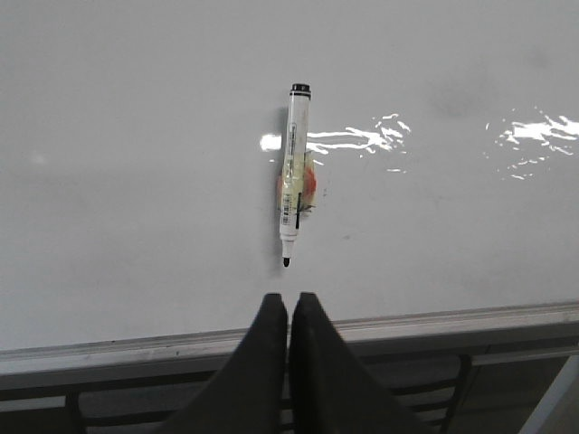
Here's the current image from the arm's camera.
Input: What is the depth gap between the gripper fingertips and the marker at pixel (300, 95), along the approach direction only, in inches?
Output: Close to 9.1 in.
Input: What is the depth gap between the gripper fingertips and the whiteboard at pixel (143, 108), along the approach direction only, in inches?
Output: Close to 9.4 in.
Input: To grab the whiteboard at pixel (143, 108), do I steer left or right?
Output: The answer is left.
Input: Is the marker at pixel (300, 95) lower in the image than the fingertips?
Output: No.
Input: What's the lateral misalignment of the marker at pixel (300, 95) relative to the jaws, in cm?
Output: 1.1 cm right or so.
